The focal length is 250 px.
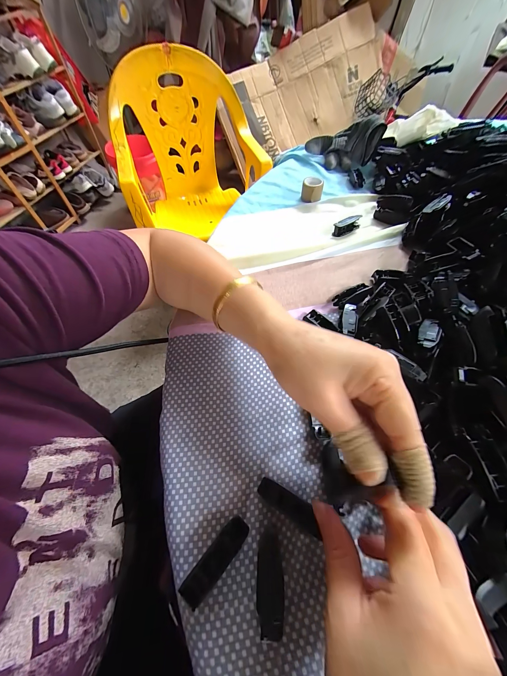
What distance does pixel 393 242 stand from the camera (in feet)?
1.15

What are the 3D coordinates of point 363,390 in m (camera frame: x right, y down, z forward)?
(0.062, 0.029, 0.138)

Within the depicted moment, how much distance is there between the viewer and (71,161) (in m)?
1.64

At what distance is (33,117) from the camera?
4.801 feet

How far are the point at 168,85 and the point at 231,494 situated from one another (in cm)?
147.9

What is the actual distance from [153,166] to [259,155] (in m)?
0.75

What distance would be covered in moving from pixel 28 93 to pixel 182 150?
1134mm

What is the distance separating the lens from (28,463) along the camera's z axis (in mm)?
164

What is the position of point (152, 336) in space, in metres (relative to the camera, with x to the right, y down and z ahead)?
(-0.512, -0.006, 1.242)

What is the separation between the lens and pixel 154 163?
1468 mm

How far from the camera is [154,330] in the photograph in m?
1.24

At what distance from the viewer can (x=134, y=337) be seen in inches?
48.56

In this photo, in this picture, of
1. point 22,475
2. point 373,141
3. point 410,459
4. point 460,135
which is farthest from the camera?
point 373,141

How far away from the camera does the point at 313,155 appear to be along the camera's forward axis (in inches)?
19.00

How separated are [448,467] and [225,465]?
172 mm

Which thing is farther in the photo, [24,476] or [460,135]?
[460,135]

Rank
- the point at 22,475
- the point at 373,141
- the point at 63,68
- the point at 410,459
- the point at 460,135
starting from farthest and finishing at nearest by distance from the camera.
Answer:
the point at 63,68, the point at 373,141, the point at 460,135, the point at 22,475, the point at 410,459

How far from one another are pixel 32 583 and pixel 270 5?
9.196 feet

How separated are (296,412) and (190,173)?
137.1 cm

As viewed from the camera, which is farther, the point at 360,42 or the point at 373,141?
the point at 360,42

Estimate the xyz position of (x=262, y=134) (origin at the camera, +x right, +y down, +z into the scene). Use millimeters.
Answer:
(63, -1410, 1699)

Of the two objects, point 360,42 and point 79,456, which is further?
point 360,42

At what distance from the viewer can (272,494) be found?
0.19 m
